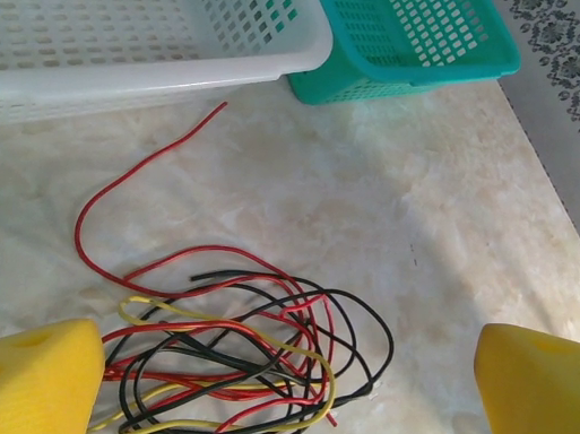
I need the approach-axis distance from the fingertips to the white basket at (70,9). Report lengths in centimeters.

28.0 centimeters

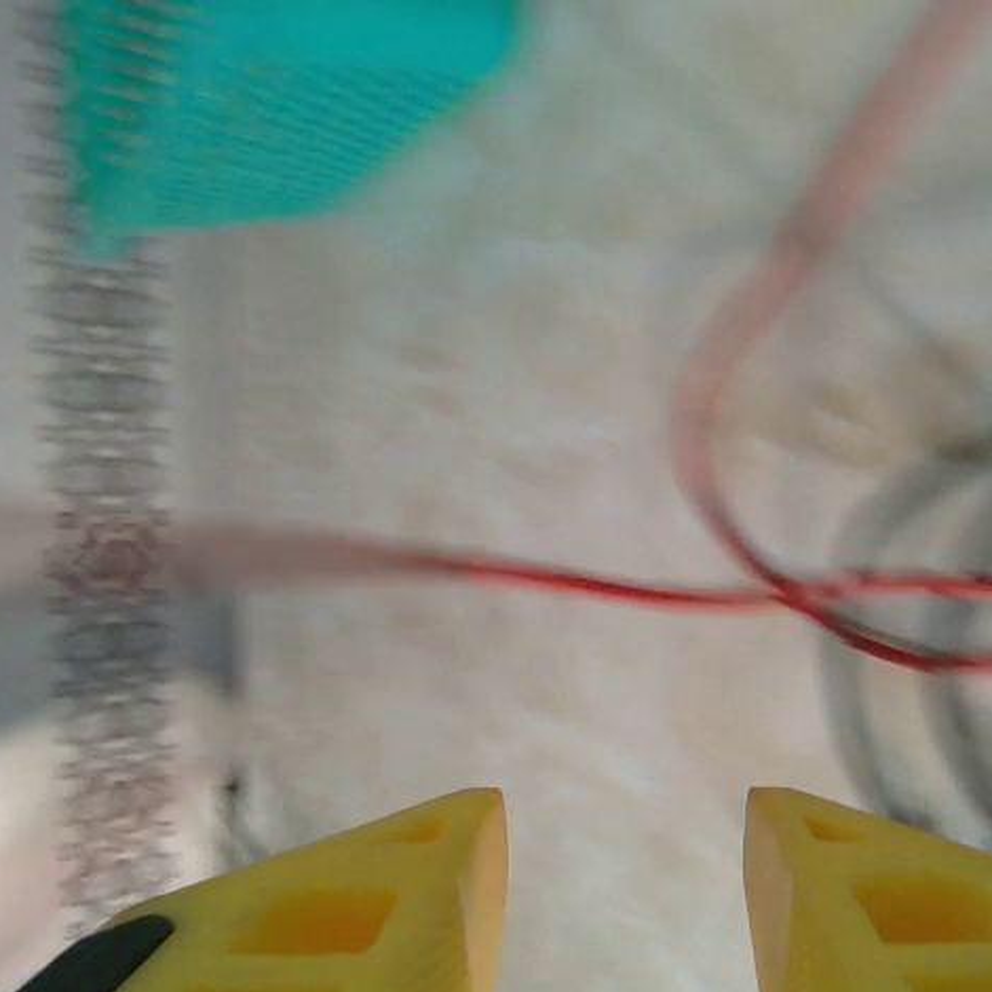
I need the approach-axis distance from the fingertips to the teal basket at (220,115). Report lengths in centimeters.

18.9 centimeters

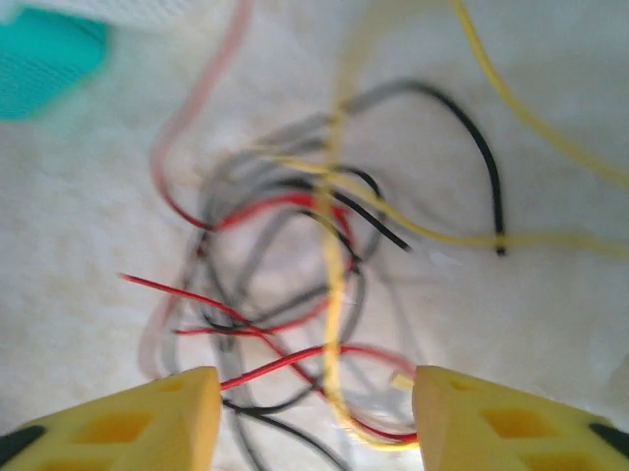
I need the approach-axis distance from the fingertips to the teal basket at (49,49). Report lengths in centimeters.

26.8 centimeters

